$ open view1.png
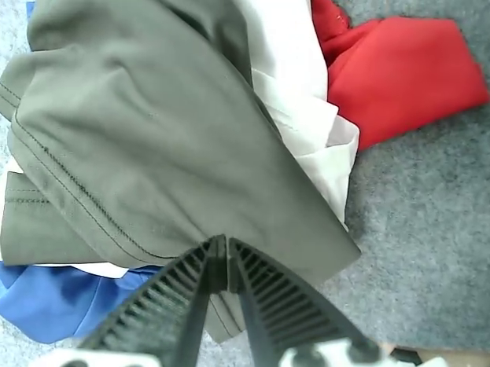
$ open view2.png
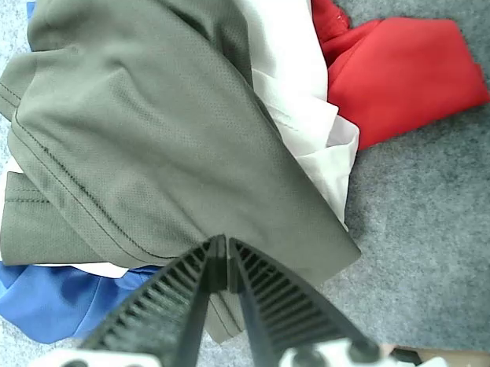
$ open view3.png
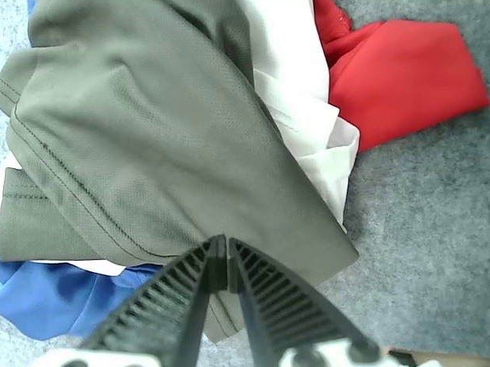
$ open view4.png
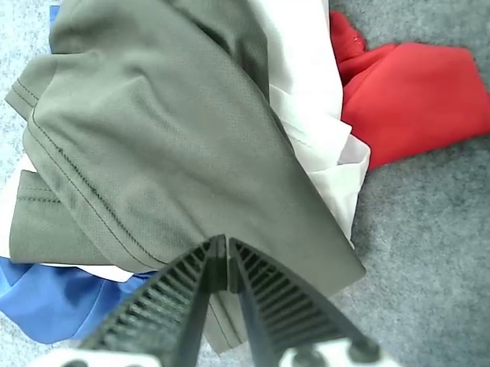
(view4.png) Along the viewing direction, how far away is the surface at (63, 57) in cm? 23.3
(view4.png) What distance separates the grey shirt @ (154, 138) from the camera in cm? 18.7
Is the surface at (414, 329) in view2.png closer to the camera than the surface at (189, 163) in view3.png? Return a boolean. false
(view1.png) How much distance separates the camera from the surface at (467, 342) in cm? 21.0
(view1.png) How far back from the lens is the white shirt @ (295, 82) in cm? 18.1
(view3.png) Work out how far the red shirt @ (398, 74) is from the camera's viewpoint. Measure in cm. 18.9
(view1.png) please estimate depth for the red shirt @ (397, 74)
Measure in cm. 18.9
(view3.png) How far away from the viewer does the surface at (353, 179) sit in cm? 22.3
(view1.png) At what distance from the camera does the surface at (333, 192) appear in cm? 19.1
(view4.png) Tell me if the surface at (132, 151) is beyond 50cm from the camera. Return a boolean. false
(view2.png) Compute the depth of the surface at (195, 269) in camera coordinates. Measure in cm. 10.9
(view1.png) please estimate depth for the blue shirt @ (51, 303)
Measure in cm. 22.1
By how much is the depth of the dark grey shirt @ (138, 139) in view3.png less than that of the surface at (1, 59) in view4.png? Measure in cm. 11.5
